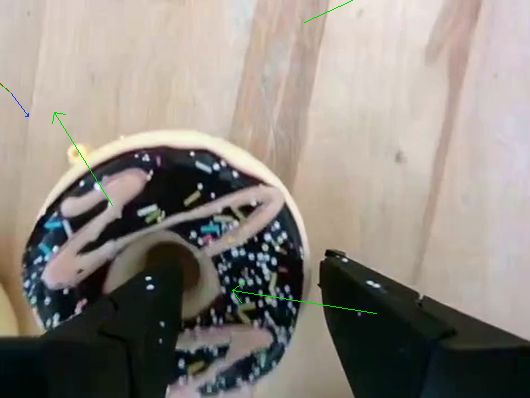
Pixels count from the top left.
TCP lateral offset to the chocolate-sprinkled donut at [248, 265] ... 0.2 centimetres to the left
